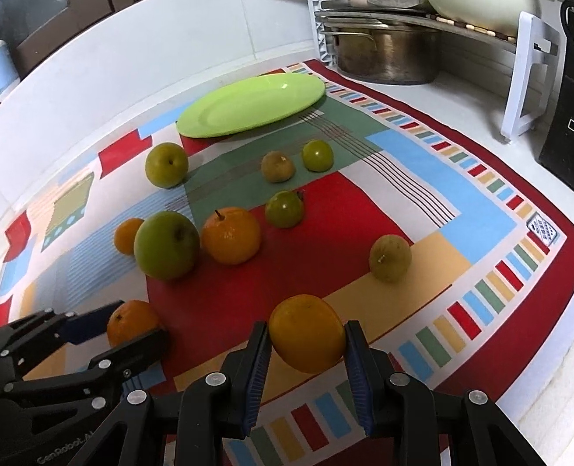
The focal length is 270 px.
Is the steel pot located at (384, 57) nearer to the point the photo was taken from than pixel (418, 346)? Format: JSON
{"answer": false}
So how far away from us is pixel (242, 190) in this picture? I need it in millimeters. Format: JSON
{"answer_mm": 242}
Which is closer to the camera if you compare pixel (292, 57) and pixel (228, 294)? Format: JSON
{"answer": "pixel (228, 294)"}
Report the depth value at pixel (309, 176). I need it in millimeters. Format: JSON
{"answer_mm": 236}
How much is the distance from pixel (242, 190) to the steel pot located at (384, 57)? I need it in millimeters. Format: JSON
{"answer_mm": 316}
